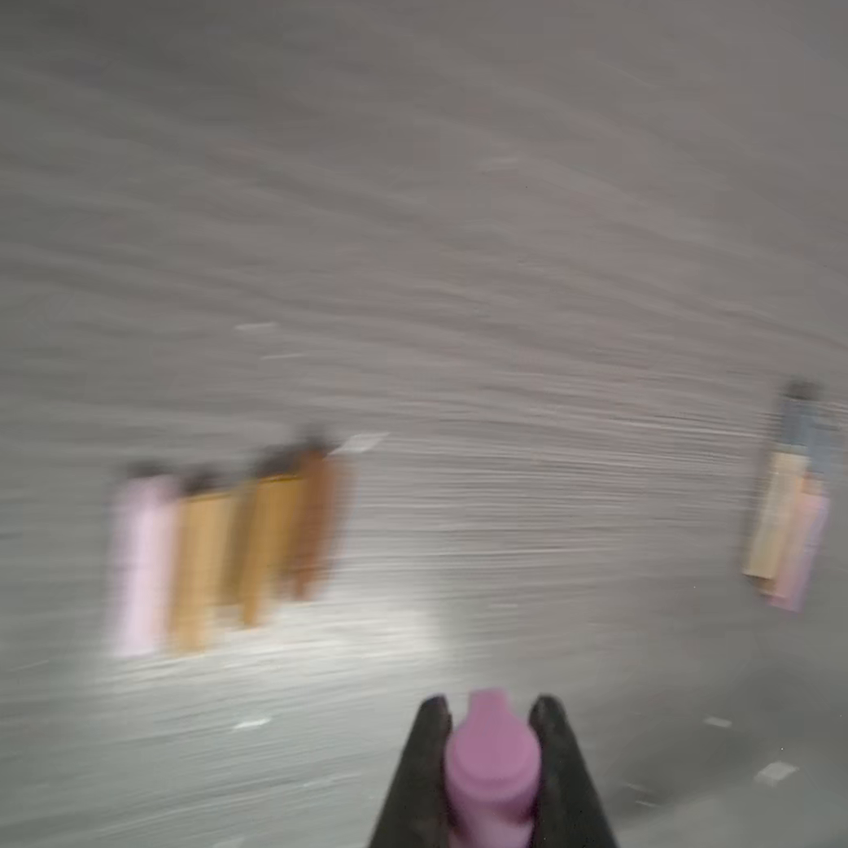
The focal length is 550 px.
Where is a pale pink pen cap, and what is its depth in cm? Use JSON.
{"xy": [490, 751], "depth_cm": 7.2}
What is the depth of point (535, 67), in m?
0.223
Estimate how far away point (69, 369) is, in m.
0.174
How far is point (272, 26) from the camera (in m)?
0.179
